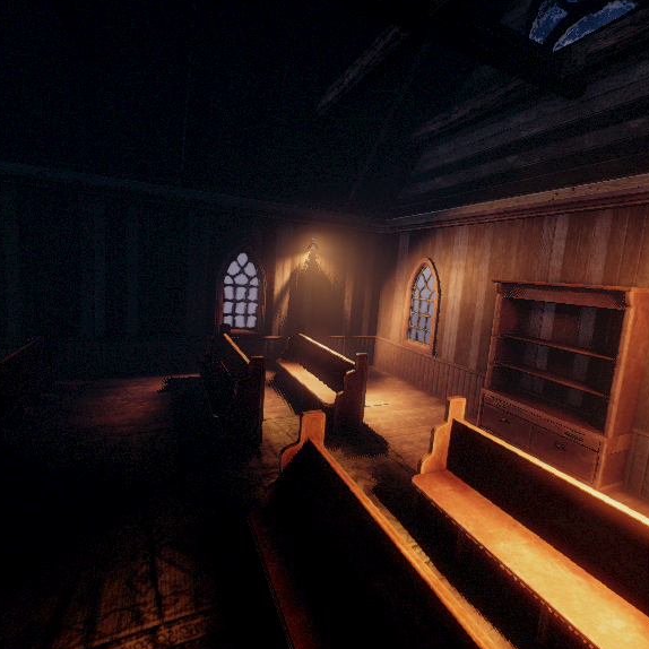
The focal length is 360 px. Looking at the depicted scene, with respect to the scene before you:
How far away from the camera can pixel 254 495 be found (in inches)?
162

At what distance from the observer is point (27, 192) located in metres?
6.83

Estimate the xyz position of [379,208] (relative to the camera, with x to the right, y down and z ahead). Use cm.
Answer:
(151, -319, 983)

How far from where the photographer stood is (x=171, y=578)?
2.98m

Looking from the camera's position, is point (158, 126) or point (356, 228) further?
point (356, 228)

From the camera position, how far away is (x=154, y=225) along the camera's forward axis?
776cm

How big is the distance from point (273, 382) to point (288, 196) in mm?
4520

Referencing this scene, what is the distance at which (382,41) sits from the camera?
498 centimetres

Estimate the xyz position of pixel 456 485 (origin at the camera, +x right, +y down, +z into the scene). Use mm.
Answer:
(1352, 1646, 3717)

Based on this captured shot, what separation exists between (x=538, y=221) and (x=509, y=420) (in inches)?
130

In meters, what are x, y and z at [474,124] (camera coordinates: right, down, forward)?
(3.05, -4.06, 7.22)

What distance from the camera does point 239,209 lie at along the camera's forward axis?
27.4ft

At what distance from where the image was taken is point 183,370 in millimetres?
8452

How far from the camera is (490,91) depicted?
20.3 feet

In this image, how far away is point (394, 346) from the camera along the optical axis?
31.5 feet

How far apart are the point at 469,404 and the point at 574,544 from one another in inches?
179

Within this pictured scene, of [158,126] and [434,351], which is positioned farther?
[434,351]

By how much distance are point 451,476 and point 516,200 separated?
4862mm

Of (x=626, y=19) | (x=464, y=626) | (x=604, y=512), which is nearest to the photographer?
(x=464, y=626)

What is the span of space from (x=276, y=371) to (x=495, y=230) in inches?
232

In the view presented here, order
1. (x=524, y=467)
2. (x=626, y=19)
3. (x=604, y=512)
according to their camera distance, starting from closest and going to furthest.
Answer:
(x=604, y=512)
(x=524, y=467)
(x=626, y=19)

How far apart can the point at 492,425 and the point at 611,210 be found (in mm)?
3658

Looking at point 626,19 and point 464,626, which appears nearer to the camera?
point 464,626
